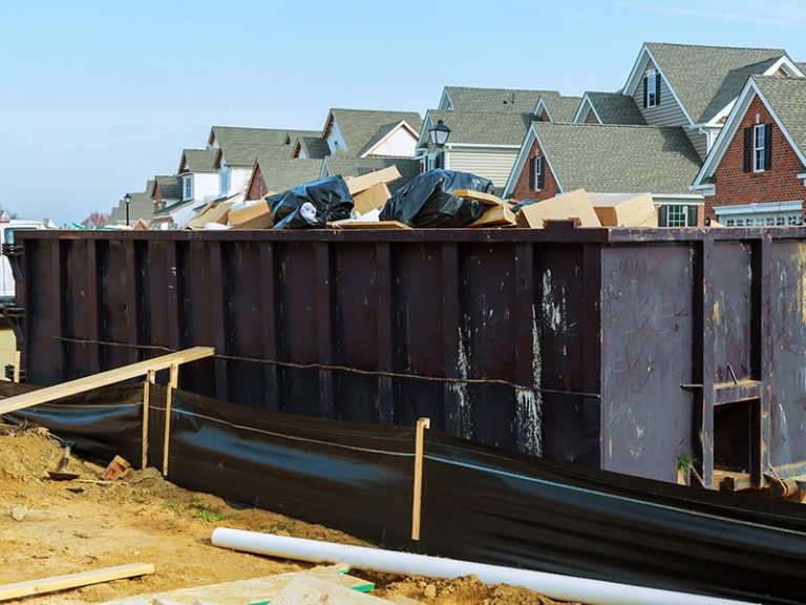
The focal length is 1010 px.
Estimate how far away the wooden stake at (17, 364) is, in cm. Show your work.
Edges: (17, 350), (16, 382)
Physical size ≈ 38.1 cm
Size in the image = √((17 − 16)² + (382 − 350)²) = 32 px
Depth = focal length × physical size / size in the image = 1010 × 38.1 / 32 = 1202.5 cm
